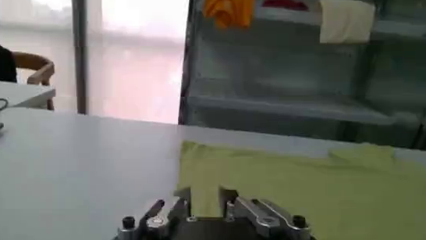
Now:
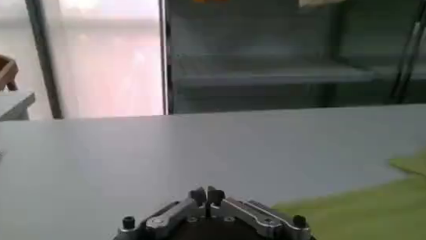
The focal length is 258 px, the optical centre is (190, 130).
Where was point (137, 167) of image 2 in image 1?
[114, 160]
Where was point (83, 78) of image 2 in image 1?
[111, 87]
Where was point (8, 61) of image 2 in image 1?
[47, 62]
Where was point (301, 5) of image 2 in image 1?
[321, 42]
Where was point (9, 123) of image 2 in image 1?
[26, 110]
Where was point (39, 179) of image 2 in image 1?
[27, 155]
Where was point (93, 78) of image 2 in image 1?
[119, 88]
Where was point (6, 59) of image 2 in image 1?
[46, 61]
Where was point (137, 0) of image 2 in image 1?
[170, 22]
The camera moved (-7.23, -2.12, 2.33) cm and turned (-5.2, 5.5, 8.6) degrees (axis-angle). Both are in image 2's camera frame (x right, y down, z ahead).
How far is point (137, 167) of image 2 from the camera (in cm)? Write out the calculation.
In image 1: (114, 160)
Lens distortion: small
Corrected for the turn = (114, 160) rotated by (5.2, -5.5, -8.6) degrees = (91, 150)
Parallax in x = 91 - 137 = -46 px
Pixels from centre = 91 - 190 = -99 px
Depth = (focal length · move right - pixels from centre · move ahead) / parallax = (258 · (-7.23) - (-99) · 2.33) / (-46) = (-1865.34 - (-230.67)) / (-46) = -1634.67 / (-46) = 35.5 cm
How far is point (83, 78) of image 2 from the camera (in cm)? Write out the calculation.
In image 1: (111, 87)
Lens distortion: small
Corrected for the turn = (111, 87) rotated by (5.2, -5.5, -8.6) degrees = (74, 76)
Parallax in x = 74 - 83 = -9 px, too small to triangulate
Estimated depth ≈ 156.7 cm
